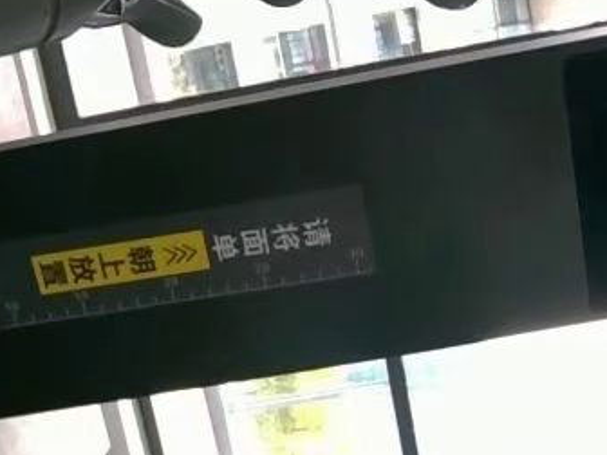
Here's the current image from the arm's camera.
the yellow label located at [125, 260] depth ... 14 in
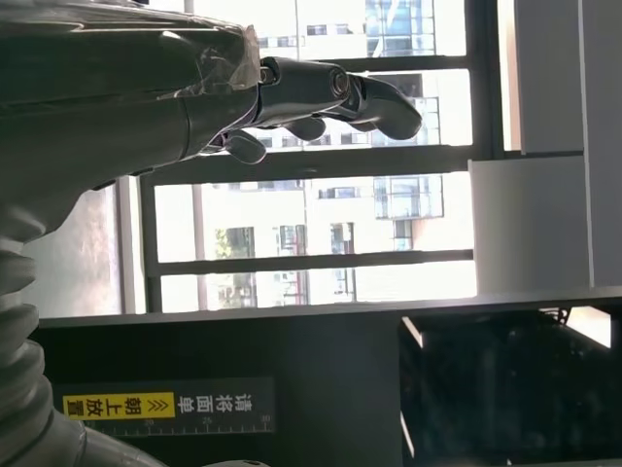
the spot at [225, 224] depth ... 80 in
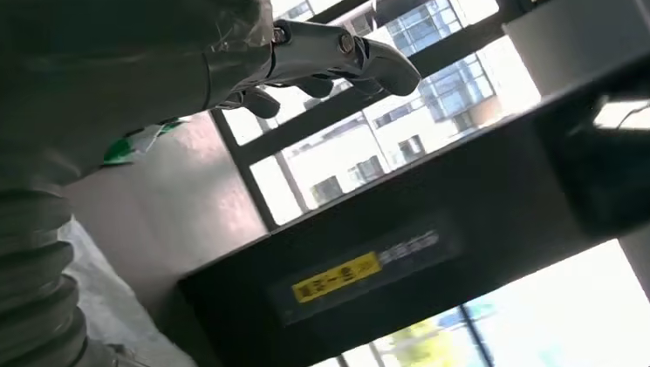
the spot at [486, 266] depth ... 13 in
